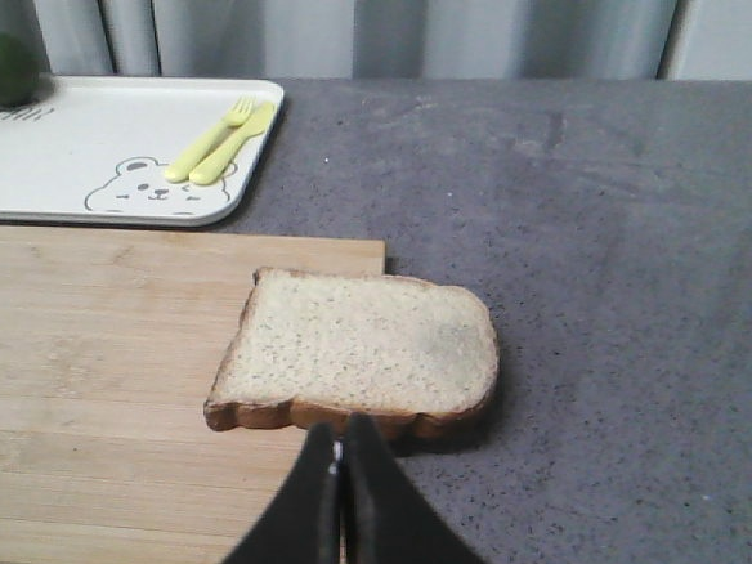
If a robot mixed up left and right and fetched what it thought was the left one of the bread seen at (393, 348) and the pale yellow fork seen at (178, 173) in this image, which would it bring, the bread seen at (393, 348) or the pale yellow fork seen at (178, 173)?
[A] the bread
[B] the pale yellow fork
Answer: A
Which direction, left or right, do you sweep the pale yellow fork seen at (178, 173) to get it farther from the gripper, as the camera sees it?
[A] left
[B] right
Answer: A
